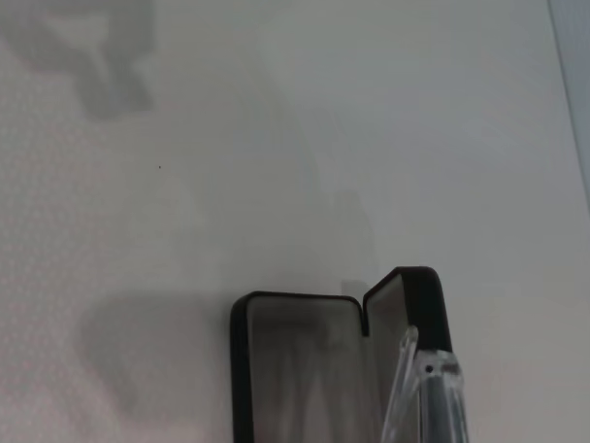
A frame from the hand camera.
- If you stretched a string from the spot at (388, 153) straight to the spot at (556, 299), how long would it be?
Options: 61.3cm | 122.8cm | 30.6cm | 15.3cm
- 15.3cm
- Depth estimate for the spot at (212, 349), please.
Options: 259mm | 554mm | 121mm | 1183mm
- 259mm
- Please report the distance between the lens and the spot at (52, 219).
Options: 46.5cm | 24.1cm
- 24.1cm
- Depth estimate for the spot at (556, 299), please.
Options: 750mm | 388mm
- 388mm
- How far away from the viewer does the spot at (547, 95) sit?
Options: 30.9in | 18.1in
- 18.1in
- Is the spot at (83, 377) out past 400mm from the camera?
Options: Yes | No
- No
